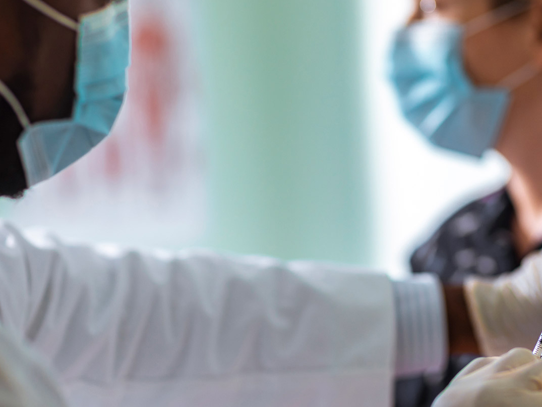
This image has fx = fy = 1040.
<question>Which is farther from the spot the photo was taken from, the spot at pixel 309,299 or the mask ear loop at pixel 495,16?</question>
<answer>The farther one is the mask ear loop at pixel 495,16.</answer>
<question>Which is farther from the spot the photo was taken from, the spot at pixel 62,134 or the blue surgical mask at pixel 450,82?</question>
<answer>The farther one is the blue surgical mask at pixel 450,82.</answer>
<question>Which is farther from the spot the photo was taken from, the spot at pixel 78,277 or the spot at pixel 489,77?</question>
<answer>The farther one is the spot at pixel 489,77.</answer>
<question>What's the spatial distance between the blue surgical mask at pixel 450,82 and the mask ear loop at pixel 495,16, in inches? No need to be exact.</question>
<answer>Around 3 inches.</answer>
<question>Can you estimate how far the spot at pixel 62,134 is from the spot at pixel 78,277, in inches? No need to be exact.</question>
<answer>About 4 inches.</answer>
<question>How much distance lies between the spot at pixel 309,299 and the spot at pixel 489,77, point to point, in inches? No need to be exact.</question>
<answer>Around 12 inches, point to point.</answer>
